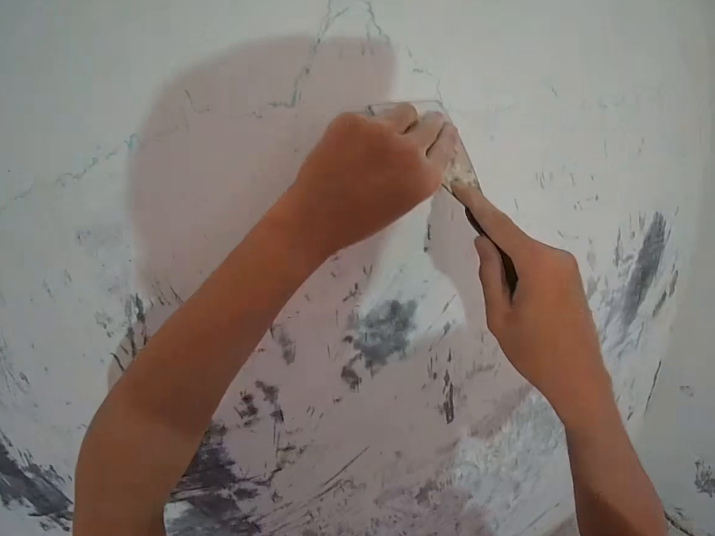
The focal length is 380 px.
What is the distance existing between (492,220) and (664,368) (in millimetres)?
1081

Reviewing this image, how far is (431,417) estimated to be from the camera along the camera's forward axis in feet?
1.544

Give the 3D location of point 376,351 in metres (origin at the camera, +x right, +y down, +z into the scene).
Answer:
(0.019, 0.090, 0.396)

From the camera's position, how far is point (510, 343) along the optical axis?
0.734 ft

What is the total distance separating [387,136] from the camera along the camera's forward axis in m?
0.217

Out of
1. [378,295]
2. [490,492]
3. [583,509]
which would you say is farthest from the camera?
[490,492]

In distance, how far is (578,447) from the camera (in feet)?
0.674

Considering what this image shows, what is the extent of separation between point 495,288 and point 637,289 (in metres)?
0.584

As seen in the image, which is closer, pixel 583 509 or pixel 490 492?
pixel 583 509

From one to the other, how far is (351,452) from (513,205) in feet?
1.191

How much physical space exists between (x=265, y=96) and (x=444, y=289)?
0.875ft

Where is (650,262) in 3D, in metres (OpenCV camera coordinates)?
(0.583, -0.018, 0.583)

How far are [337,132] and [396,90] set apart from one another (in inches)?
4.57

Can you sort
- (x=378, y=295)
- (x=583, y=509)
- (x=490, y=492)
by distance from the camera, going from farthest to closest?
(x=490, y=492) > (x=378, y=295) > (x=583, y=509)

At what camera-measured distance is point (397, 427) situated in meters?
0.451

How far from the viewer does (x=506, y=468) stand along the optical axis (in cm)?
61.1

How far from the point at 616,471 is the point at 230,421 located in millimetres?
358

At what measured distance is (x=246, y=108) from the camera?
271 mm

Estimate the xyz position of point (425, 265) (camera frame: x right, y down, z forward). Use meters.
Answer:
(0.069, -0.002, 0.379)

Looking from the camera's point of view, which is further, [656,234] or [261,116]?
[656,234]

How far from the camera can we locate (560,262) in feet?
0.680

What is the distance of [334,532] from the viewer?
485 mm
